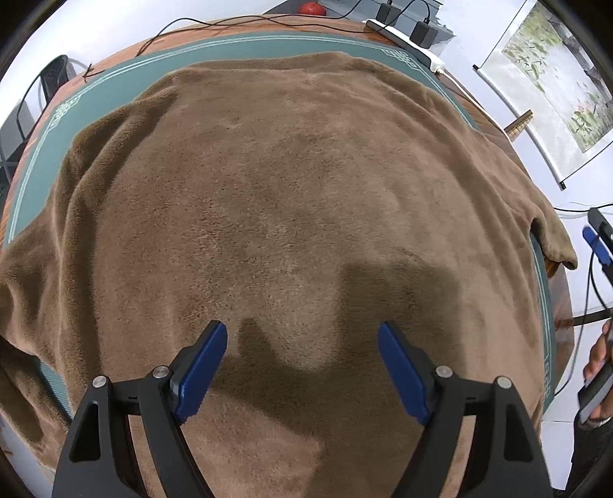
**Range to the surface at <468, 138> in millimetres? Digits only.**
222

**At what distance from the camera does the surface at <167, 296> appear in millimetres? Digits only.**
130

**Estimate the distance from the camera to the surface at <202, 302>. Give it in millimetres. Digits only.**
133

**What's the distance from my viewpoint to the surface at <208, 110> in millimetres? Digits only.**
173

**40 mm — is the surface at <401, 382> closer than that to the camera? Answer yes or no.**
No

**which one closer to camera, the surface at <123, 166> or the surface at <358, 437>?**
surface at <358, 437>

